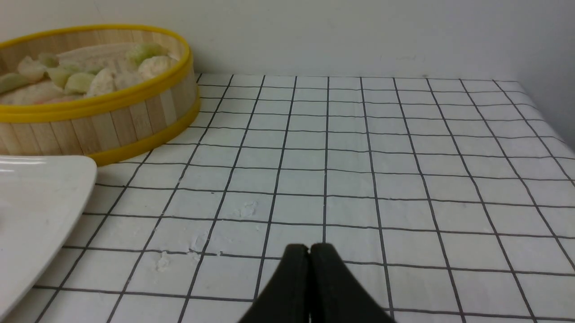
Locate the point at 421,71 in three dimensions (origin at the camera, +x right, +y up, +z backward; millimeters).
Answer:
(185, 145, -607)

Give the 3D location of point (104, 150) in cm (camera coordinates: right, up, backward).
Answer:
(-20.1, 1.9, -43.0)

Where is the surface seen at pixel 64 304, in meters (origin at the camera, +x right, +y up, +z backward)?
(-0.169, -0.099, -0.298)

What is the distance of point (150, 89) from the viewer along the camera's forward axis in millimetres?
434

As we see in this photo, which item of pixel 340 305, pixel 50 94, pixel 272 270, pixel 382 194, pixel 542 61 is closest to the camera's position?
pixel 340 305

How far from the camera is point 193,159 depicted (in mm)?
445

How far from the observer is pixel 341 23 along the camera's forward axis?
1.875ft

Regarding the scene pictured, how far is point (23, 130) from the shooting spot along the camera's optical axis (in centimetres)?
39.8

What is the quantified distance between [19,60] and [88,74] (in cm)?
12.7

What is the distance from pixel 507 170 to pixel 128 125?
399 millimetres

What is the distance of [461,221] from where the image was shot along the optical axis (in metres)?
0.366

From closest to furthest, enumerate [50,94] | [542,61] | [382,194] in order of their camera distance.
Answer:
[382,194] < [50,94] < [542,61]

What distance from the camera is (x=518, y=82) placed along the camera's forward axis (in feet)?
1.995

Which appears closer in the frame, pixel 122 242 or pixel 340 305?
pixel 340 305

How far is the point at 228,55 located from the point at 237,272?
389 millimetres

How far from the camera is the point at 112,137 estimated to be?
427 mm

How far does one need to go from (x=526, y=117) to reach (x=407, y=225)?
27.0 centimetres

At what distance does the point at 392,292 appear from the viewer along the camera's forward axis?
307mm

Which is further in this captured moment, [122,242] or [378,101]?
[378,101]

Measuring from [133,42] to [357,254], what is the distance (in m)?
0.463

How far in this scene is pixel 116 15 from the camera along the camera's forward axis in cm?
58.9

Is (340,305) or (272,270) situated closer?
(340,305)

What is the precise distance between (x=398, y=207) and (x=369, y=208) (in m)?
0.027
